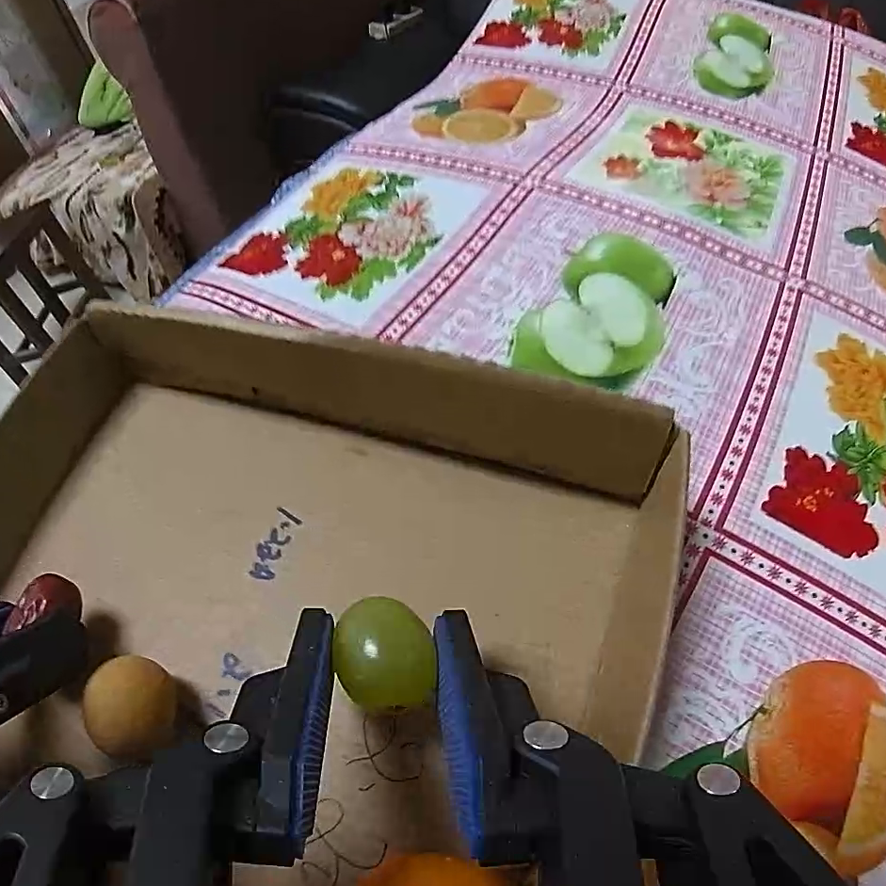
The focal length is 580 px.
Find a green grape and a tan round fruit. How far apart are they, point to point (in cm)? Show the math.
Green grape: at (385, 650), depth ≈ 10.7 cm
Tan round fruit: at (129, 704), depth ≈ 12.4 cm
Difference across the image ≈ 6.6 cm
Depth difference = 12.4 - 10.7 = 1.7 cm
Straight-line distance = √(difference across the image² + depth difference²) = √(6.6² + 1.7²) = 6.8 cm
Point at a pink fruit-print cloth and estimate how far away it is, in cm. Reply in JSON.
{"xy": [834, 299], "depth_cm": 16.6}
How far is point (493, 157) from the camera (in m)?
0.248
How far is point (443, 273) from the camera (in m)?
0.216
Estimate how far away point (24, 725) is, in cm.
14.6
